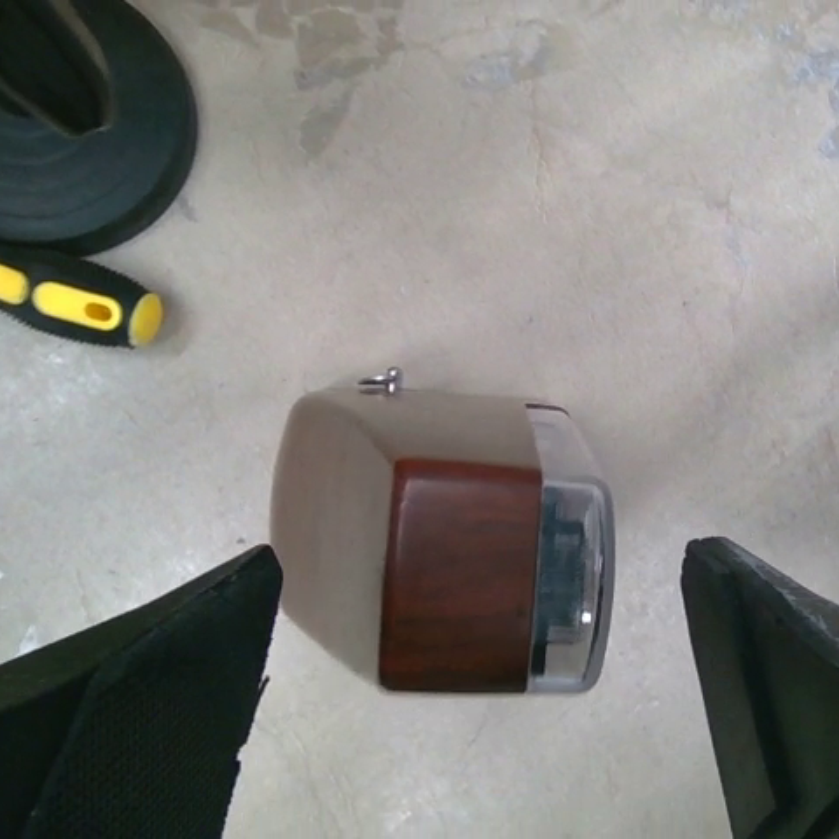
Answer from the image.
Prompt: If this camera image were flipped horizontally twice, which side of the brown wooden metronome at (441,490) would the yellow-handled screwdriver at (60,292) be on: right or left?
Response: left

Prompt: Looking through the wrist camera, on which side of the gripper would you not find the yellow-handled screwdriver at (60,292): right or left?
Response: right

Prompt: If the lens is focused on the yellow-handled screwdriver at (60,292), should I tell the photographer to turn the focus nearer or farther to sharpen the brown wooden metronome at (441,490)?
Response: nearer

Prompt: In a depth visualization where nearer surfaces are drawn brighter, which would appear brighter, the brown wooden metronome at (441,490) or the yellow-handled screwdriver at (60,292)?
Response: the brown wooden metronome

